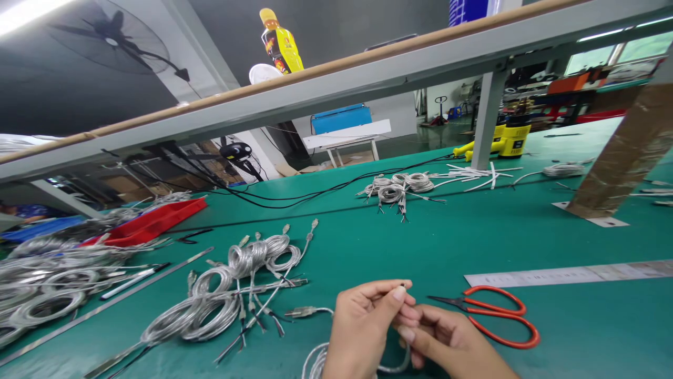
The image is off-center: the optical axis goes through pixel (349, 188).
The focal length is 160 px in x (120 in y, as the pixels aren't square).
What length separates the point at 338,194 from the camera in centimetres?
71.9

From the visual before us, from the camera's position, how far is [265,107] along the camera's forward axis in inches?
10.15

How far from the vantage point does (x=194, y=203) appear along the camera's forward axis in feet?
3.197

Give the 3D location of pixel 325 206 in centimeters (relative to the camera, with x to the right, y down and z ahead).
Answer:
(-9.2, 9.6, 64.2)

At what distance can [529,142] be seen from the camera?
2.851ft

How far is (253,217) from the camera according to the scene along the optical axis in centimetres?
72.8

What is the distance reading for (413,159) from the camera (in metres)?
0.929

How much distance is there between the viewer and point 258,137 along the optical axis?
2.655 metres

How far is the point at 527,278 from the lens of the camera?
0.876 feet

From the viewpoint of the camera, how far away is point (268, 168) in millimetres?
2793

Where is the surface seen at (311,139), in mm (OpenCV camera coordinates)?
(-583, -991, 2519)

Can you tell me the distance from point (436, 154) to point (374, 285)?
95.3 centimetres

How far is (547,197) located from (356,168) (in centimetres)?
74.2

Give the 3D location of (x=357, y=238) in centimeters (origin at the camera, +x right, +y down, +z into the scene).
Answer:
(2.2, 17.6, 43.3)
